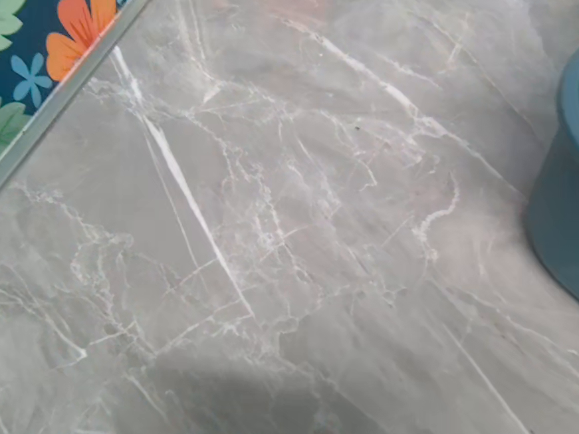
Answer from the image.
Need to know the nearer one: the spot at (6, 26) or the spot at (407, 312).

spot at (407, 312)

Which is the far one, the spot at (100, 319) or the spot at (433, 0)?

spot at (433, 0)

Not the pixel distance, the real one: how far is the spot at (175, 301) from the spot at (240, 123), in cm? Number only.

10.4

